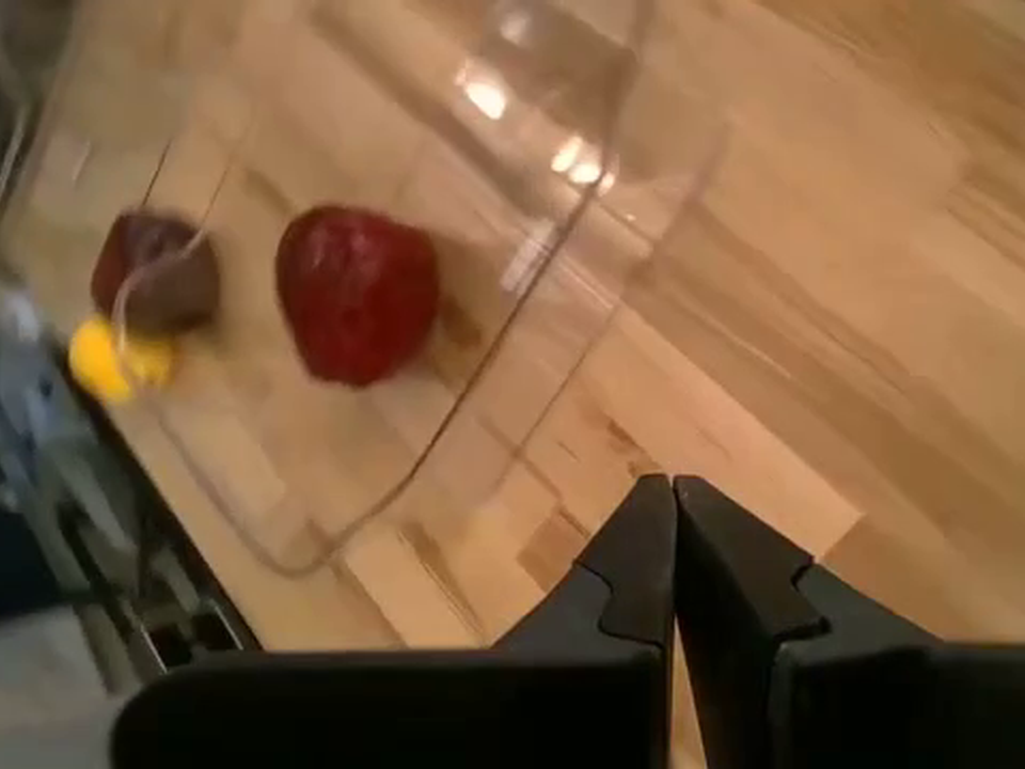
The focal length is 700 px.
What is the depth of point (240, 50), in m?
0.434
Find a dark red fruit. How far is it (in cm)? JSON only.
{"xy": [357, 280], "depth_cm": 30.3}
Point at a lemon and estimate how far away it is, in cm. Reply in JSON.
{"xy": [148, 353], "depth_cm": 44.6}
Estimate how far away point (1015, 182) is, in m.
0.244
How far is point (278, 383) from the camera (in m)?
0.421
